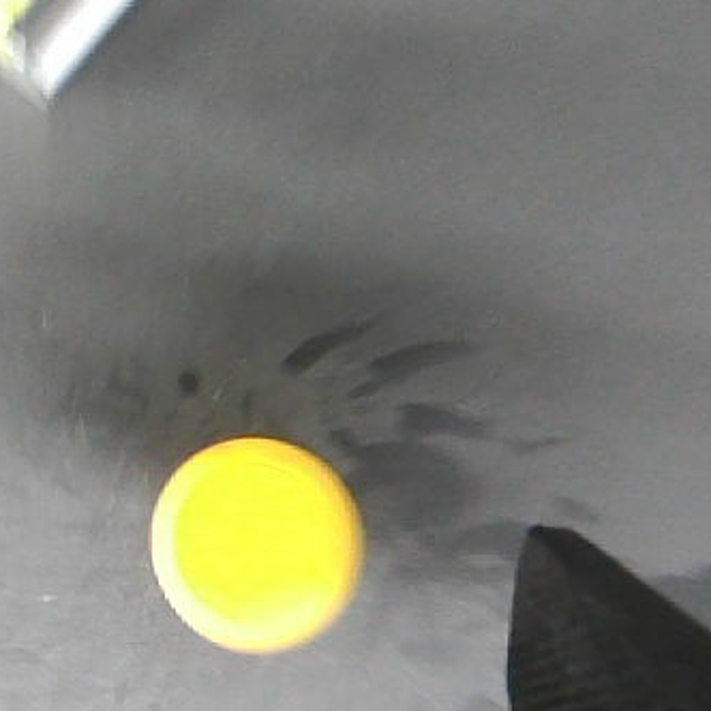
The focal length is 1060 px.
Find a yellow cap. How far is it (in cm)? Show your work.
Location: (255, 519)
Opposite edges: (258, 437), (258, 652)
Apparent span = 652 - 437 = 215 px
Physical span ≈ 3.9 cm
Distance from the camera = focal length · physical span / apparent span = 1060 · 3.9 / 215 = 19.2 cm
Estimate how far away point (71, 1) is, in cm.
27.7
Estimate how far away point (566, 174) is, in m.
0.28
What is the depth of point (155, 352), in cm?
27.9
